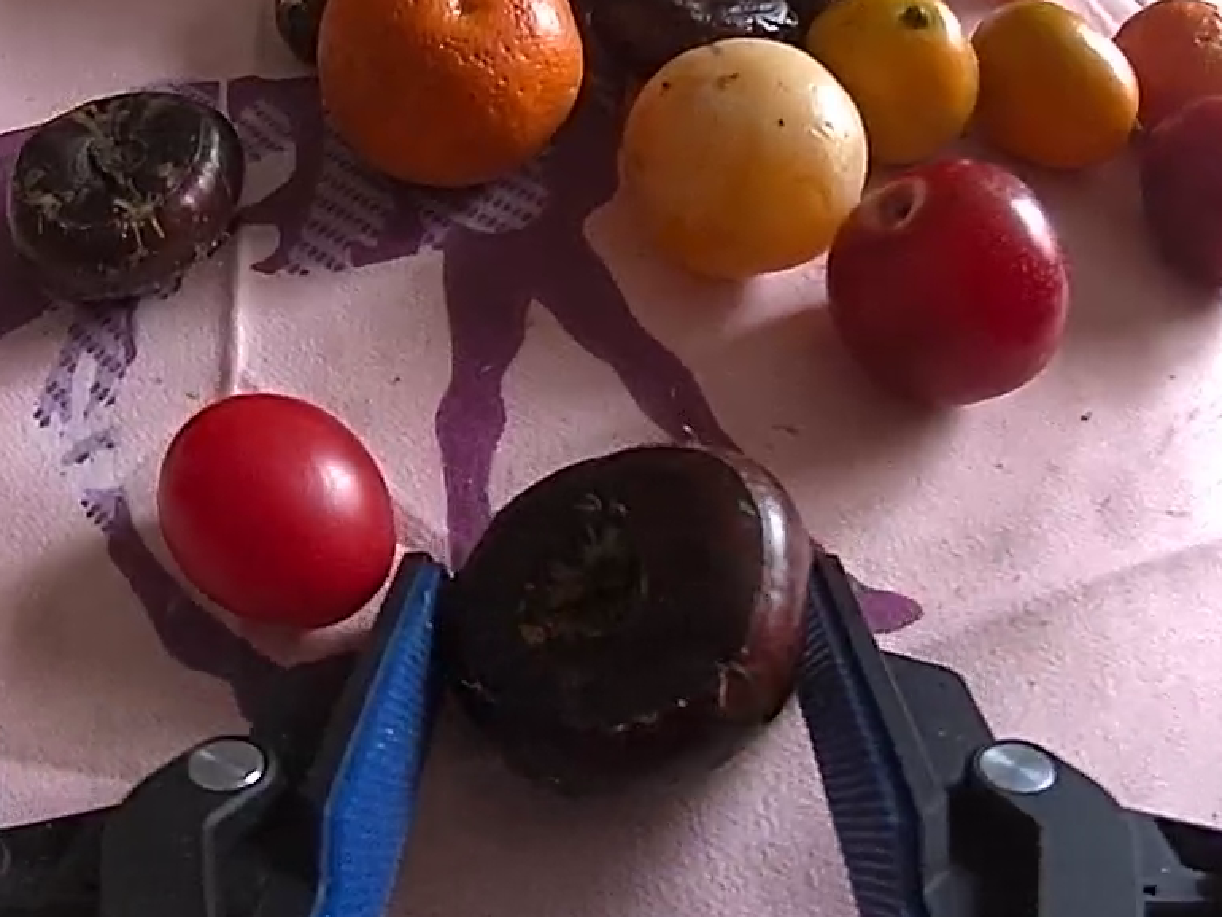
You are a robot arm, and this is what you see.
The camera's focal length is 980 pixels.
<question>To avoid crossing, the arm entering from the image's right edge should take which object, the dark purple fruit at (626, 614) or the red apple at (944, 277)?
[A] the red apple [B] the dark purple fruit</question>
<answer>[A] the red apple</answer>
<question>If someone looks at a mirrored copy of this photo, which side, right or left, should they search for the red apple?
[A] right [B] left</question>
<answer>[B] left</answer>
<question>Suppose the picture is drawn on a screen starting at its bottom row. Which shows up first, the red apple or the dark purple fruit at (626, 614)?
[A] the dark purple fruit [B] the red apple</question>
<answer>[A] the dark purple fruit</answer>
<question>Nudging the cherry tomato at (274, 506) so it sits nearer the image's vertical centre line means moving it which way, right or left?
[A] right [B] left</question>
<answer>[A] right</answer>
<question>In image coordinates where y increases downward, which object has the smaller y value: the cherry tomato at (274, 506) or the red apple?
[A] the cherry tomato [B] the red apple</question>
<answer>[B] the red apple</answer>
